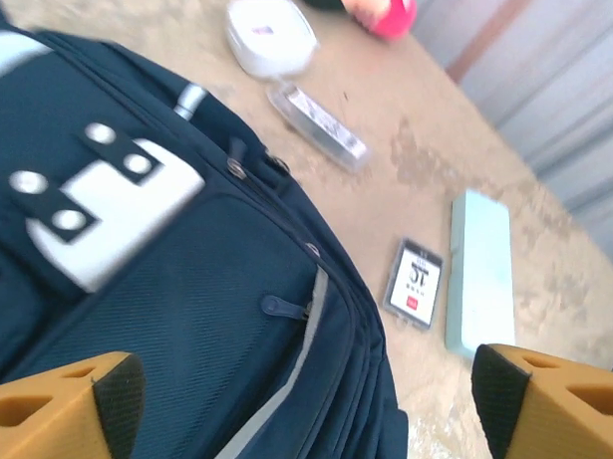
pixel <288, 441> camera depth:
0.220 meters.
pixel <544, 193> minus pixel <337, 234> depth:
0.172 meters.
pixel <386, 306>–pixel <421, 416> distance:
0.100 meters.
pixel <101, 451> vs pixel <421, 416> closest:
Pixel <101, 451>.
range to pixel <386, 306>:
0.377 meters.
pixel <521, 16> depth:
0.574 meters.
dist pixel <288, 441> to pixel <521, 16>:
0.651 meters.
